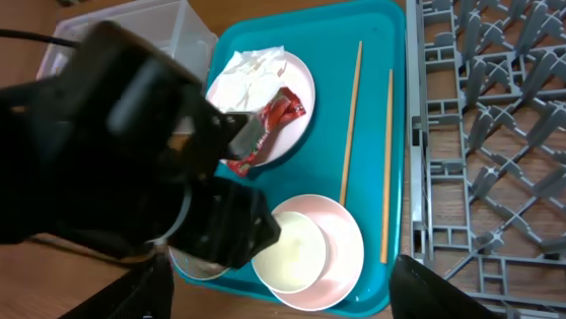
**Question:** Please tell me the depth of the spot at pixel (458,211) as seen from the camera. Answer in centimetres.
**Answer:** 35.0 cm

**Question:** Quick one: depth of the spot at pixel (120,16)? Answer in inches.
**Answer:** 22.2 in

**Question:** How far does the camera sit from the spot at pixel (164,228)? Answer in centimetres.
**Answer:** 22.8 cm

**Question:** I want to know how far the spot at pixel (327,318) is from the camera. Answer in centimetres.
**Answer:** 37.5 cm

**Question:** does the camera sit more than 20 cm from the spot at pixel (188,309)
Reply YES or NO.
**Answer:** YES

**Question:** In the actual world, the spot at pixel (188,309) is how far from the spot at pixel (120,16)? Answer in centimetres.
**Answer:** 49.2 cm

